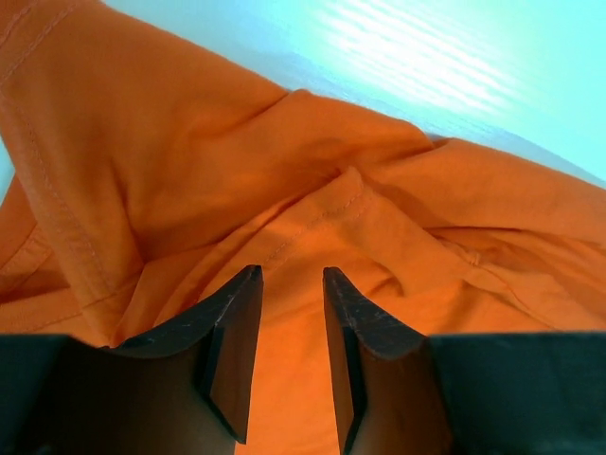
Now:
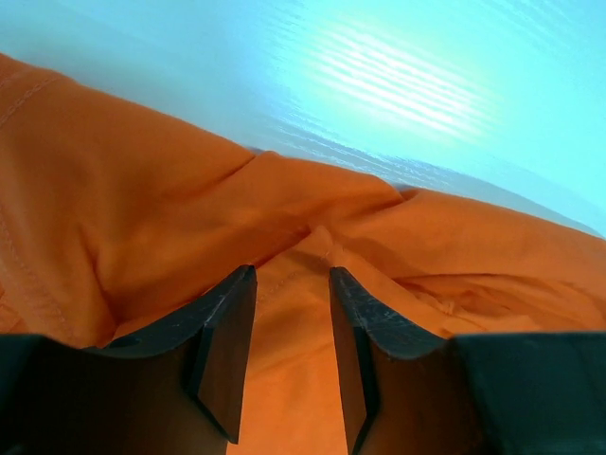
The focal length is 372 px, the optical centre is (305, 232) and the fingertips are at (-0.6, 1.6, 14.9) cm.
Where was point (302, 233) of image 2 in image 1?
[332, 175]
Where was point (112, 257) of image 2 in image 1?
[141, 192]
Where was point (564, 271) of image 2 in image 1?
[591, 230]
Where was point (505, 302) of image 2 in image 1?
[527, 260]
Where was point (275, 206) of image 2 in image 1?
[305, 147]
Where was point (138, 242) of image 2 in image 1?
[168, 178]
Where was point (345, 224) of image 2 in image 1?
[375, 168]
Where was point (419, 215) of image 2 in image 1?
[450, 164]
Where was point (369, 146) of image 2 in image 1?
[403, 88]
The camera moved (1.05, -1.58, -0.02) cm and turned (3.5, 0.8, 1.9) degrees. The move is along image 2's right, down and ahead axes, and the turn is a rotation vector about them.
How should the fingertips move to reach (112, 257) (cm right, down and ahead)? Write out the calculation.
Match in image 1: (141, 192)
Lens distortion: small
Corrected for the turn = (141, 192) rotated by (-3.5, -0.8, -1.9) degrees = (135, 220)
Shift in y = 220 - 257 = -37 px
Pixels from centre = 220 - 232 = -12 px
Depth = (focal length * move down - pixels from centre * move ahead) / shift = (372 * (-1.58) - (-12) * (-0.02)) / (-37) = (-587.76 - 0.24) / (-37) = -588 / (-37) = 15.9 cm
Right of the camera: about -8.4 cm
Down from the camera: about 1.1 cm
From the fingertips = (right, down, depth) - fingertips = (-8.4, 1.1, 15.9) - (-0.6, 1.6, 14.9) = (-7.8, -0.5, 1.0) cm
Between the fingers? no
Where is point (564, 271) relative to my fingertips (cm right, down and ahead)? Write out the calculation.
Match in image 1: (591, 230)
Lens distortion: small
Corrected for the turn = (591, 230) rotated by (-3.5, -0.8, -1.9) degrees = (583, 243)
Shift in y = 243 - 271 = -28 px
Pixels from centre = 243 - 232 = 11 px
Depth = (focal length * move down - pixels from centre * move ahead) / shift = (372 * (-1.58) - 11 * (-0.02)) / (-28) = (-587.76 - (-0.22)) / (-28) = -587.54 / (-28) = 21.0 cm
Right of the camera: about 14.8 cm
Down from the camera: about 2.2 cm
From the fingertips = (right, down, depth) - fingertips = (14.8, 2.2, 21.0) - (-0.6, 1.6, 14.9) = (15.4, 0.6, 6.1) cm
Between the fingers? no
